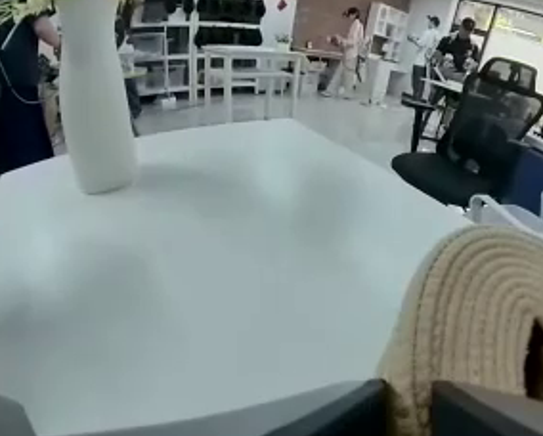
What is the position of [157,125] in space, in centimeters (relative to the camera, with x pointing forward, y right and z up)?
(339.9, -130.3, 100.3)

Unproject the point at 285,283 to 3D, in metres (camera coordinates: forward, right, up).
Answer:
(0.262, 0.011, -0.058)

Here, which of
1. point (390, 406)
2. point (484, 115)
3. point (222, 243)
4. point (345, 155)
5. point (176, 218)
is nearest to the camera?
point (390, 406)

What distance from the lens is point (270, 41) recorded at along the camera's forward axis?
410.7 centimetres

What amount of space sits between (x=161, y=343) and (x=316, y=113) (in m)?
4.076

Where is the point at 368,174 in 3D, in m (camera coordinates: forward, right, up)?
(0.439, 0.147, 0.071)

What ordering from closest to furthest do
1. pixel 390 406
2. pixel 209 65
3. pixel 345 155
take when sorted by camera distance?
pixel 390 406 → pixel 345 155 → pixel 209 65

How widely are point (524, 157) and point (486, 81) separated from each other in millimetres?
564

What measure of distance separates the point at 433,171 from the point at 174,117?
3.169 meters

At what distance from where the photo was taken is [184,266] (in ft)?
0.956

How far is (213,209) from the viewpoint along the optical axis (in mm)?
372

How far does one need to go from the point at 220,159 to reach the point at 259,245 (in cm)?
23.1

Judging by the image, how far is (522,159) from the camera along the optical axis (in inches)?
37.12

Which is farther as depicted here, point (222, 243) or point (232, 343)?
point (222, 243)

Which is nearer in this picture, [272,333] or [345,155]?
[272,333]

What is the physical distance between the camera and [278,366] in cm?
19.6

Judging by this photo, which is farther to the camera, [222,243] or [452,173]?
[452,173]

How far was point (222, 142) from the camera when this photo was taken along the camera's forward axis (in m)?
0.560

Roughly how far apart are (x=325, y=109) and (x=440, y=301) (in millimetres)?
4382

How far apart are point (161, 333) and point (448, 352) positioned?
210 millimetres

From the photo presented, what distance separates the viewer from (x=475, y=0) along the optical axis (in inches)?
141.27

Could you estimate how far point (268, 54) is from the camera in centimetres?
249.9

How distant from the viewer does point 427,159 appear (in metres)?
1.399
